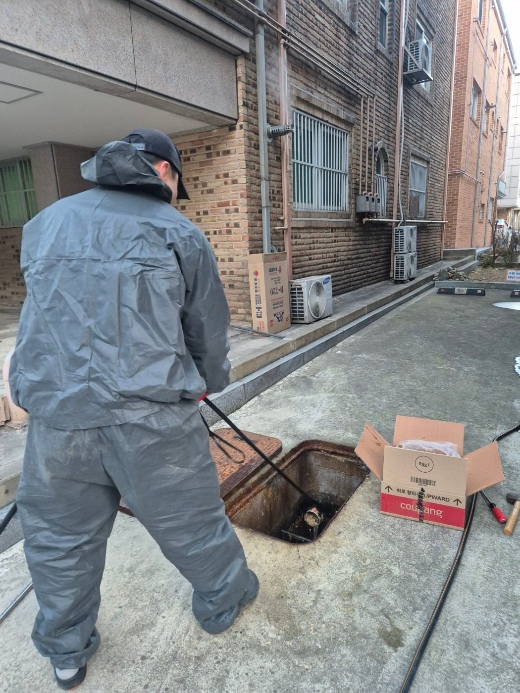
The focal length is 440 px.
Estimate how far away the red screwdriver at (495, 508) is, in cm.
231.4
